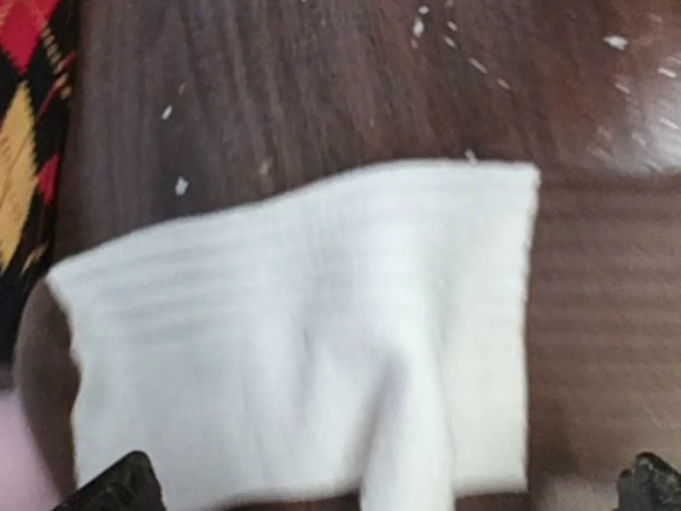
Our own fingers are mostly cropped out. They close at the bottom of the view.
**How far would the fingers have to move in a straight line to touch the cream-white ribbed sock at x=310, y=343 in inches? A rough figure will do.**
Measured from the fingertips, the cream-white ribbed sock at x=310, y=343 is 2 in away.

